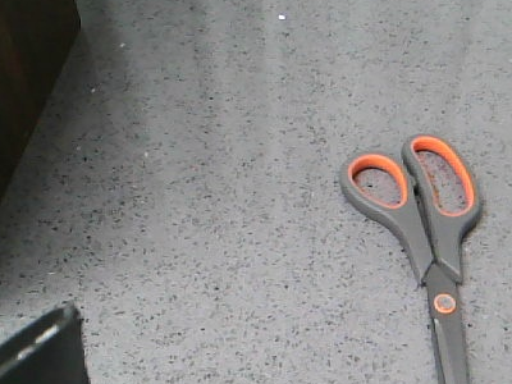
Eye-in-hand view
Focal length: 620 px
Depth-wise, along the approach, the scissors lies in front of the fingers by 209 millimetres.
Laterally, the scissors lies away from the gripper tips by 56 millimetres to the right.
